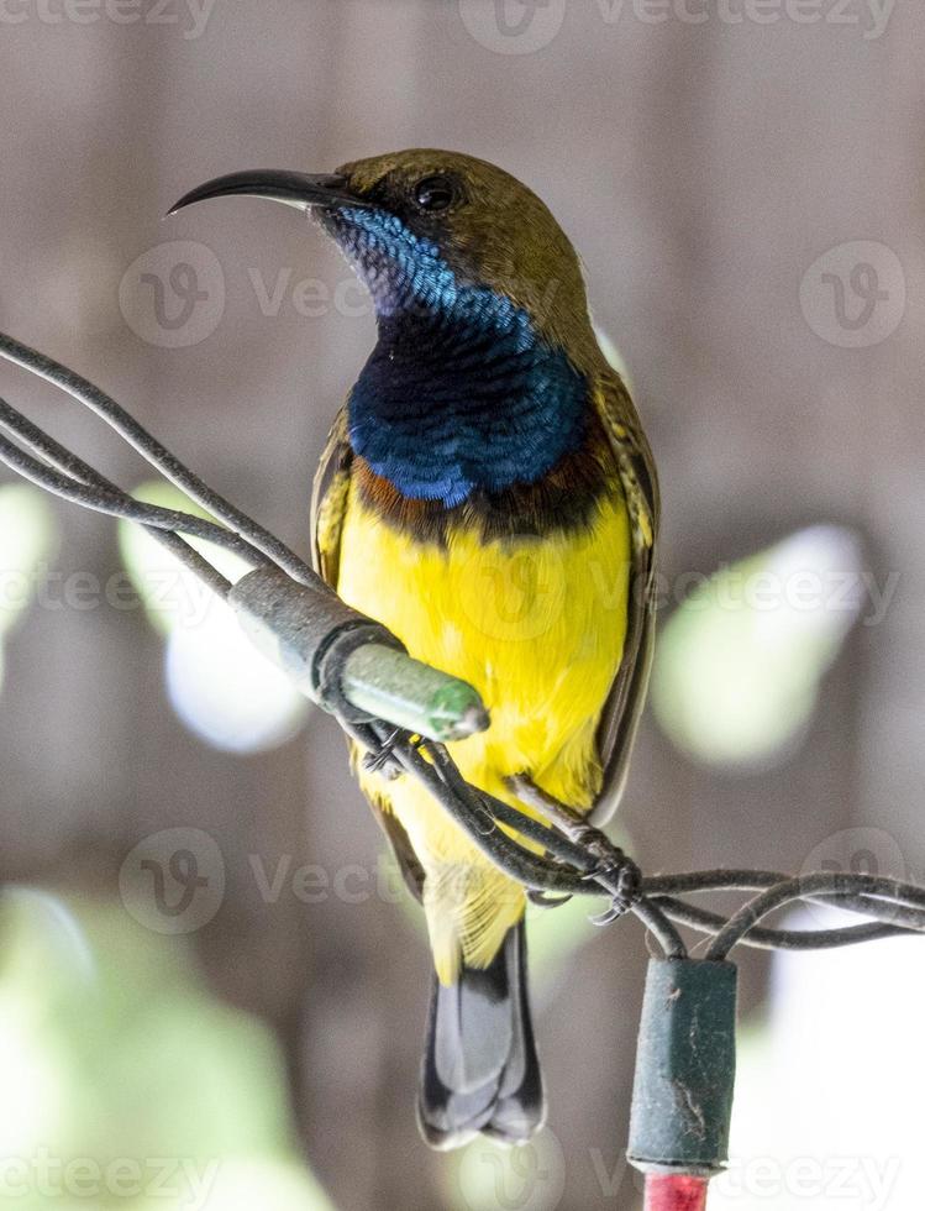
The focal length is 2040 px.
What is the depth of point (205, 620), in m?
0.298
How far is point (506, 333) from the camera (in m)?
0.207
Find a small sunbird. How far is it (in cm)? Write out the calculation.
Location: (485, 557)
Opposite edges: (456, 157), (523, 1136)
Apparent span = sqrt((523 - 456)^2 + (1136 - 157)^2) = 981 px
Real span ≈ 10.0 cm
Depth = focal length * real span / apparent span = 2040 * 10.0 / 981 = 20.8 cm
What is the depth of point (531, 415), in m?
0.203
